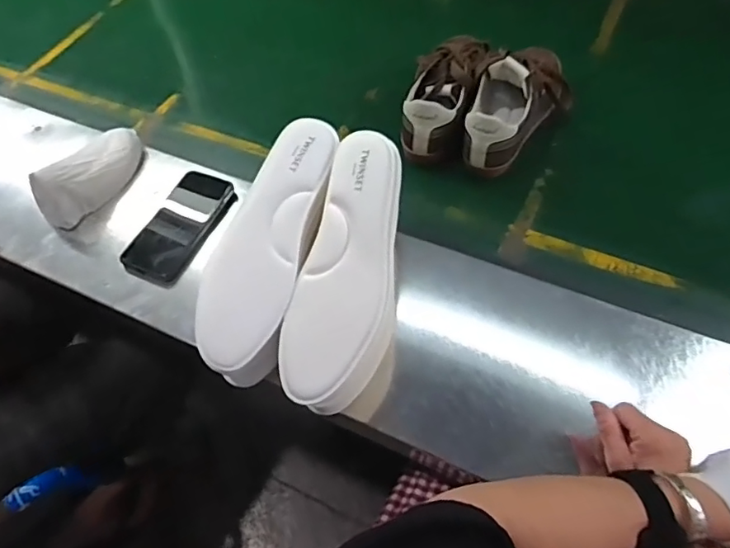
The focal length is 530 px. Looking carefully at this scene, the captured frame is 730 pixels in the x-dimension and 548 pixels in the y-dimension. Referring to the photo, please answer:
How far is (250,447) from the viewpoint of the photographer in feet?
4.009

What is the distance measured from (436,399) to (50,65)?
0.902 meters

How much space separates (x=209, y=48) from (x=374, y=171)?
0.584 meters

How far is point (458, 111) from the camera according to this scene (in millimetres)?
734

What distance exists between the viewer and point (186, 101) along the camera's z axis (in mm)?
867

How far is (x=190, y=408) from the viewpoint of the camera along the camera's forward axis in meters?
1.220

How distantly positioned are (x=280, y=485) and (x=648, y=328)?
89.4 cm

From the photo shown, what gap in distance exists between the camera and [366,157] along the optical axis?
0.523m

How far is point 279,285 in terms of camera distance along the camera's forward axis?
514mm

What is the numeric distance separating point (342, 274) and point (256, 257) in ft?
0.287

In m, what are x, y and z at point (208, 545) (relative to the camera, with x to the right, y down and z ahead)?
(-0.351, 0.606, 1.180)

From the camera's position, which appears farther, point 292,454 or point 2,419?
point 292,454

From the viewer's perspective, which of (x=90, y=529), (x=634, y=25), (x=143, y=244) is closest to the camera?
(x=143, y=244)

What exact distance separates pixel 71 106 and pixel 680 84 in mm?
947

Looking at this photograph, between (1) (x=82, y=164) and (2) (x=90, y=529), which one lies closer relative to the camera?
(1) (x=82, y=164)

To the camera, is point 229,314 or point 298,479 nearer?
point 229,314

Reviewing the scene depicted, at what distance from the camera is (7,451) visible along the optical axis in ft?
2.427

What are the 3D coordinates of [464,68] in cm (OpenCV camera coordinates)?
(13.4, -27.7, 72.7)

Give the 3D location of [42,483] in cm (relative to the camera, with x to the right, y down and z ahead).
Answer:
(-44.1, 28.5, 71.4)

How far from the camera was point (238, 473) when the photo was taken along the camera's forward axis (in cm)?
121.5

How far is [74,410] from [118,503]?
0.415 metres

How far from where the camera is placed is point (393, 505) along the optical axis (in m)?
0.587

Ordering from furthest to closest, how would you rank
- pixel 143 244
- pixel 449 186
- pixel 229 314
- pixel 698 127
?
1. pixel 698 127
2. pixel 449 186
3. pixel 143 244
4. pixel 229 314
